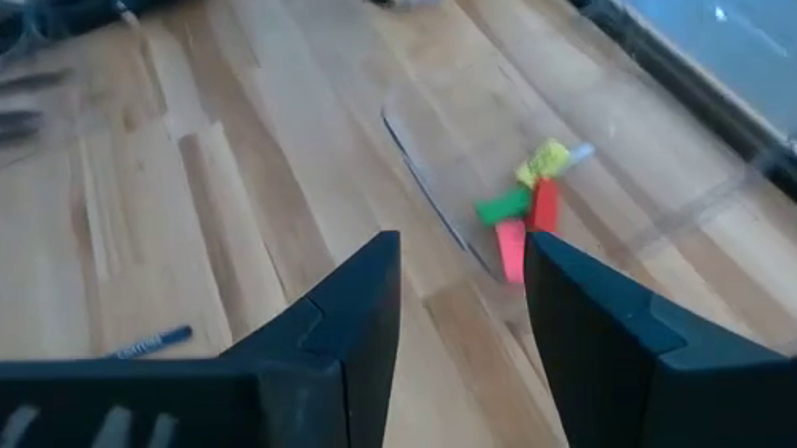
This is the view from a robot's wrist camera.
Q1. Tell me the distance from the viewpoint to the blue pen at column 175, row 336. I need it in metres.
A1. about 0.376 m

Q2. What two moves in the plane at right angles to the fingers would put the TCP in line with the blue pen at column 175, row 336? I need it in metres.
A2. left by 0.190 m, down by 0.194 m

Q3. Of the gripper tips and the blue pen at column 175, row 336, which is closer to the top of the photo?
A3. the gripper tips

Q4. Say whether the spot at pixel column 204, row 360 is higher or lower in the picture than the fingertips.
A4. lower

